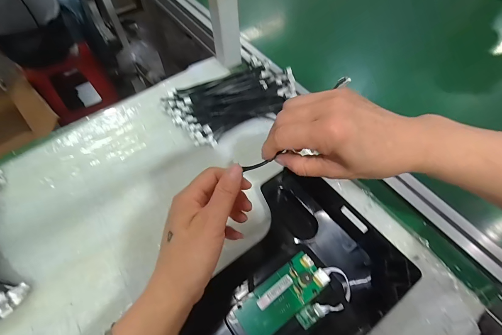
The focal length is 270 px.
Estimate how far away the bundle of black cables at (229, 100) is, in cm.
50.1
